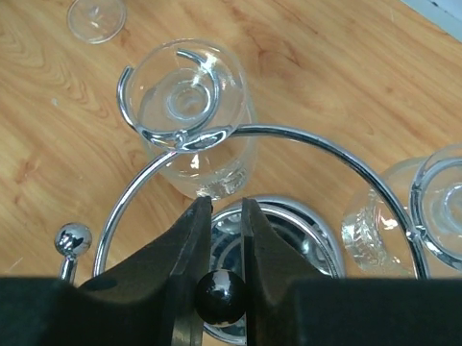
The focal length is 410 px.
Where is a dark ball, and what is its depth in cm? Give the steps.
Pixel: (220, 299)
Edge pixels: (220, 269), (220, 326)
Apparent span = 326 - 269 = 57 px
Real span ≈ 1.3 cm
Depth = focal length · real span / apparent span = 410 · 1.3 / 57 = 9.4 cm
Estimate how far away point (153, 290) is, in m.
0.066
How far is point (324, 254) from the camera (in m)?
0.391
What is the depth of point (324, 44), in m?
0.459
